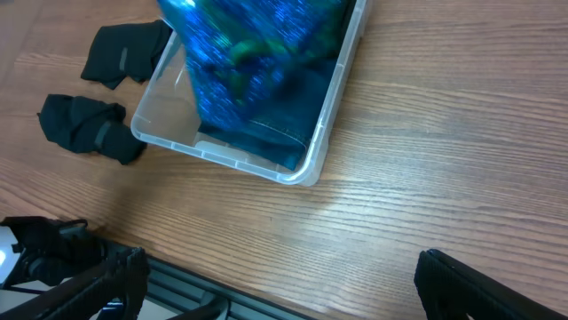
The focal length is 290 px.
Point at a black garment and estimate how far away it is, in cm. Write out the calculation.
Pixel: (83, 127)
Opposite edges: (86, 152), (99, 101)
Size in pixels = sqrt((99 - 86)**2 + (152 - 101)**2) = 53 px
Real size ~ 10.6 cm
Distance = focal length * real size / size in pixels = 290 * 10.6 / 53 = 58.0 cm
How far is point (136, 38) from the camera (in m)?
0.617
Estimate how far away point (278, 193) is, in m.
0.462
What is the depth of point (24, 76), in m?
0.759
